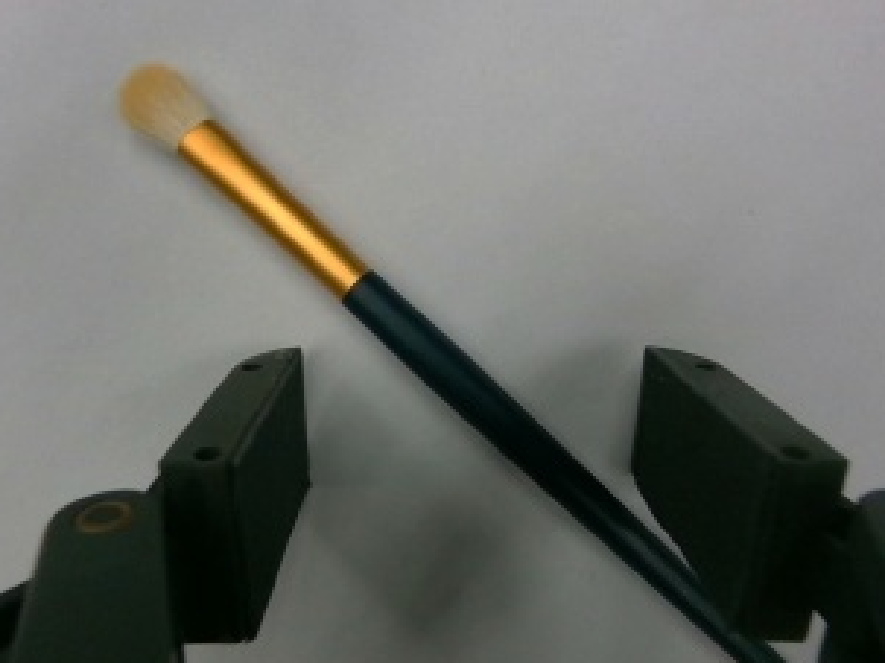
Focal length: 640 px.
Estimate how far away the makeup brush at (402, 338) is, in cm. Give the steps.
Real size ≈ 15.6 cm
Edges: (131, 75), (733, 659)
Size in the image = √((733 − 131)² + (659 − 75)²) = 839 px
Depth = focal length × real size ÷ size in the image = 640 × 15.6 ÷ 839 = 11.9 cm
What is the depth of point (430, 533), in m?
0.120
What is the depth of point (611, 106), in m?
0.111
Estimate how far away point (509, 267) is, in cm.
11.4
